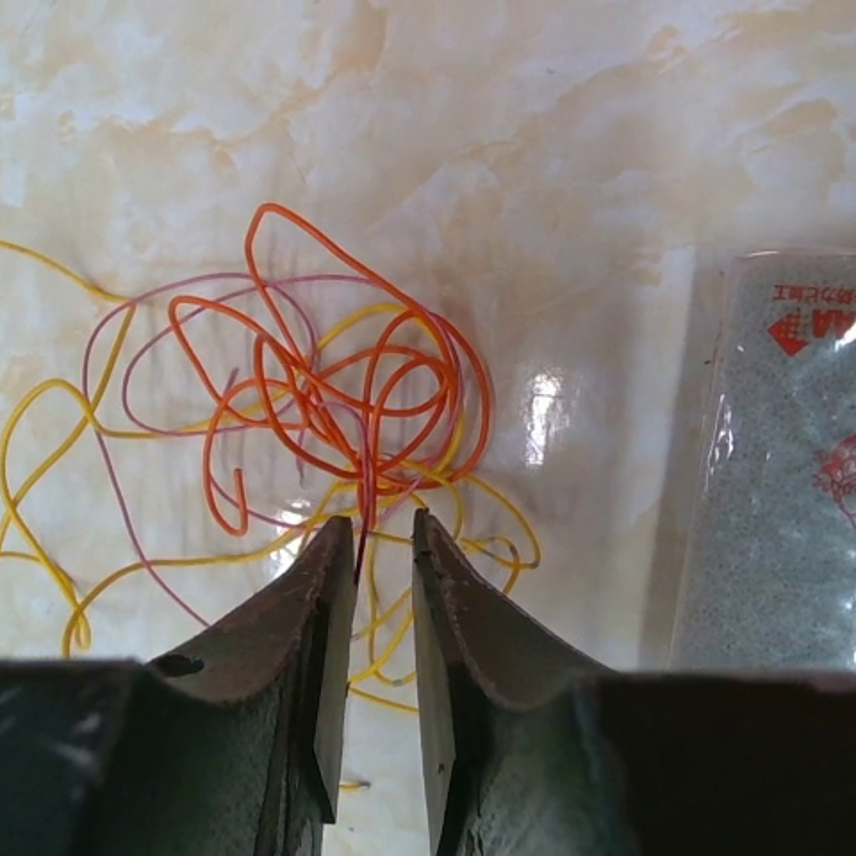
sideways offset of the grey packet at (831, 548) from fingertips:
Right by 8.4 centimetres
